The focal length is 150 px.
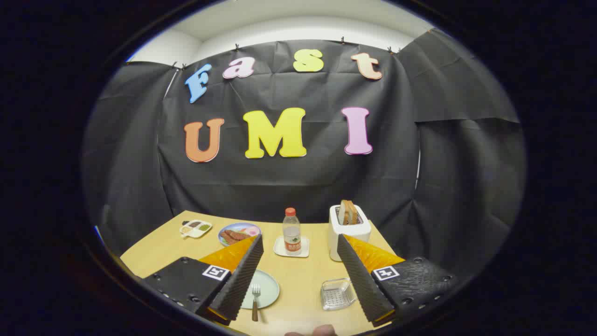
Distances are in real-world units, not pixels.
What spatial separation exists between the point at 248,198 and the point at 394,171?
2.810 feet

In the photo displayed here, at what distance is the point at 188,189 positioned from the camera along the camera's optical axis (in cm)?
78.5

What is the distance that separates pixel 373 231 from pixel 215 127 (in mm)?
1044

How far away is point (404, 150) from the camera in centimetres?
73.3

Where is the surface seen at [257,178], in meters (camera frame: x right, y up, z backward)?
(-0.246, -0.044, -0.785)

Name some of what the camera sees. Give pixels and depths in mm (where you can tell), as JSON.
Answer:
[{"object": "wire cutlery holder", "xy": [336, 294]}, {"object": "white toaster", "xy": [348, 229], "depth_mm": 402}, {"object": "pale green plate", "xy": [268, 287]}, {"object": "small white tray", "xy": [280, 249], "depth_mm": 494}, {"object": "divided dish", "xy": [196, 228], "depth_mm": 547}, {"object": "water bottle", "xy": [292, 232]}]

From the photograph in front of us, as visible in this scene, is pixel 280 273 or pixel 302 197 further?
pixel 302 197

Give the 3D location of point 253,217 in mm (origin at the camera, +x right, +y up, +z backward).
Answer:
(-292, -317, -816)

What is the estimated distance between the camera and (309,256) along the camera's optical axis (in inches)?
17.90

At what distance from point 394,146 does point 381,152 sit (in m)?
0.10

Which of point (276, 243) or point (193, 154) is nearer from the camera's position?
point (276, 243)

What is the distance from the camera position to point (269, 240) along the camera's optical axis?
0.56 m

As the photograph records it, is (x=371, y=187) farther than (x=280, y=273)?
Yes

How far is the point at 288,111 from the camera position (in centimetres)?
73.9

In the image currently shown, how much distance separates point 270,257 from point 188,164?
81.1 centimetres

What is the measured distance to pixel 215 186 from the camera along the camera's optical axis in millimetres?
788

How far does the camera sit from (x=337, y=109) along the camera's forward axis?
0.74m

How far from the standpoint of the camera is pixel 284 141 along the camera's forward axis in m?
0.76
